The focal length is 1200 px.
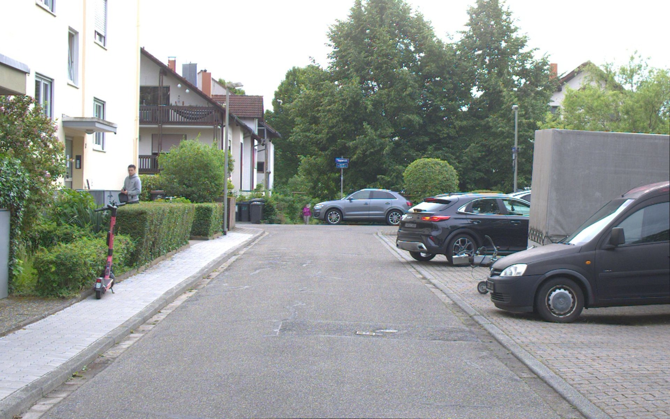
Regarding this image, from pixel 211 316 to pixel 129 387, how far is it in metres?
5.08

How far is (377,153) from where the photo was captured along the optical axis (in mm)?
53934

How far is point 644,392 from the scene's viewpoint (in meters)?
9.02

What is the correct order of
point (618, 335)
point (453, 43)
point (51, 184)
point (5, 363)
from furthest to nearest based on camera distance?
point (453, 43) > point (51, 184) > point (618, 335) > point (5, 363)

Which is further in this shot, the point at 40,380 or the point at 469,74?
the point at 469,74

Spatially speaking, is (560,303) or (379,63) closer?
(560,303)

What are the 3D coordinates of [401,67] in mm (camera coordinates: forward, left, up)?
(54256, -3110, 6218)

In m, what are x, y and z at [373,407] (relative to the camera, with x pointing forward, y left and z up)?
(8.23, -0.28, -1.38)

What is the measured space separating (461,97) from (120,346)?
152 feet

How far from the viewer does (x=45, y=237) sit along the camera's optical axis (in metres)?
18.7

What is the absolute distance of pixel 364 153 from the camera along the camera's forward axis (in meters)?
53.6

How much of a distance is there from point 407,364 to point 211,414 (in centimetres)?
281

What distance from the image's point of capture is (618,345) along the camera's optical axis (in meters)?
12.1

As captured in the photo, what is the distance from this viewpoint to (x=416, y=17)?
5676 cm

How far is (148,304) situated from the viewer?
1504 cm

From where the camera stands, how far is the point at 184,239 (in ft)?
79.9

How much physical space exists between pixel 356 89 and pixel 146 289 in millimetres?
36818

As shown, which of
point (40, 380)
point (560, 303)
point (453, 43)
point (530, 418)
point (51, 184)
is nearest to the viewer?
point (530, 418)

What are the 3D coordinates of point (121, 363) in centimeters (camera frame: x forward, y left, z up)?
(1068, 189, -140)

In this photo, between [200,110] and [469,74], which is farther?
[200,110]

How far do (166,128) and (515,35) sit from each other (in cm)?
2224

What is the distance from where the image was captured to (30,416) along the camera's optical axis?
8166mm

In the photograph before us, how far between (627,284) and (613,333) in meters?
1.22
